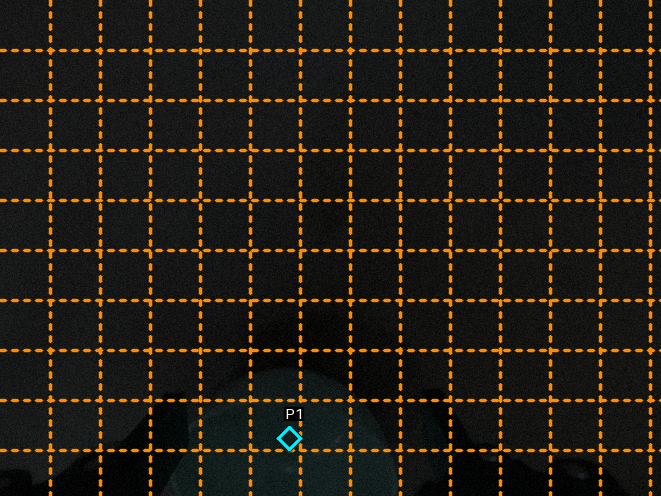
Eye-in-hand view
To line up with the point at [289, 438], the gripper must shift left.
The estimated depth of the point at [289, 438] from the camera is 0.270 m.
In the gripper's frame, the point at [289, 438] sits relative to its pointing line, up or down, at 0.080 m down.
